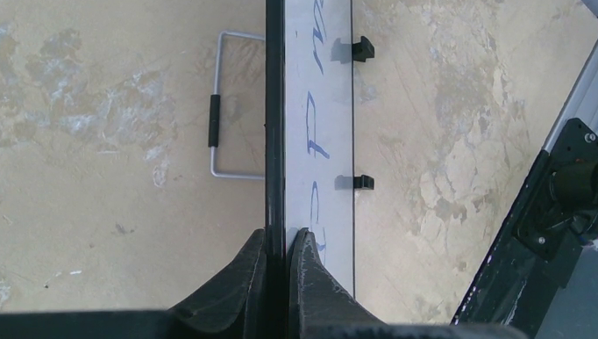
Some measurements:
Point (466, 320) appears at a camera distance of 0.45 metres.
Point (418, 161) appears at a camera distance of 0.46 metres.
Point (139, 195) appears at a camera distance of 0.36 metres.
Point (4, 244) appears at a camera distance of 0.33 metres.
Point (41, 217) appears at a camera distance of 0.34 metres.
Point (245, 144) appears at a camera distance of 0.40 metres.
